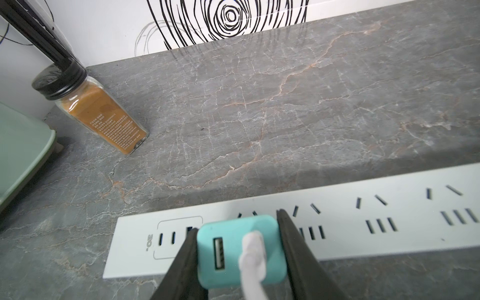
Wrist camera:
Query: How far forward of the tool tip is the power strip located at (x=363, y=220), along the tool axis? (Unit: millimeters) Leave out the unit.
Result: 23
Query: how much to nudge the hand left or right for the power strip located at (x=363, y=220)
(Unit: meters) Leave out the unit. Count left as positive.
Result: -0.089
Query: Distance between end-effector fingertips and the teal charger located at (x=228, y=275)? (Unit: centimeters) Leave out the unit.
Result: 2.8
